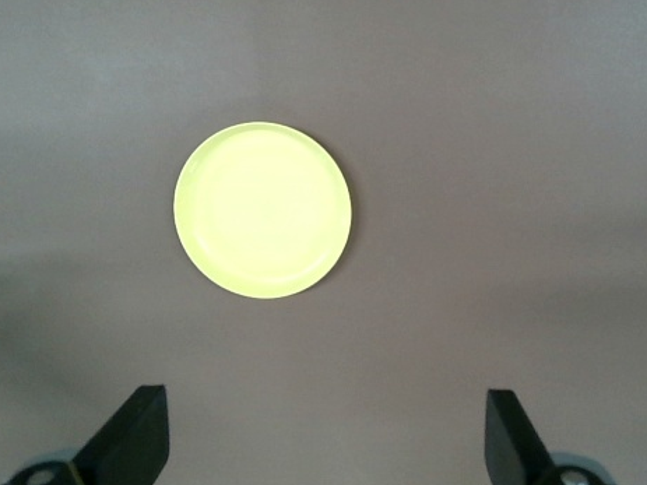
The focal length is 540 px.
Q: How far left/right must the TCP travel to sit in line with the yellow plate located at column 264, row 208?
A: 9.3 centimetres left
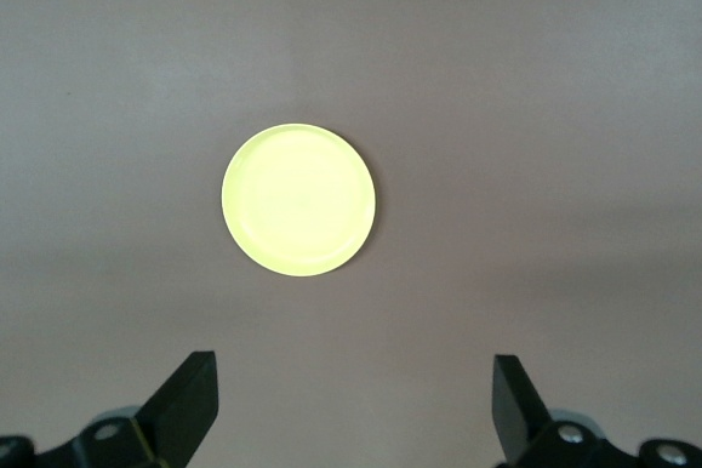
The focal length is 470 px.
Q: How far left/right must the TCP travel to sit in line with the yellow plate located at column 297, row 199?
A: 9.8 centimetres left
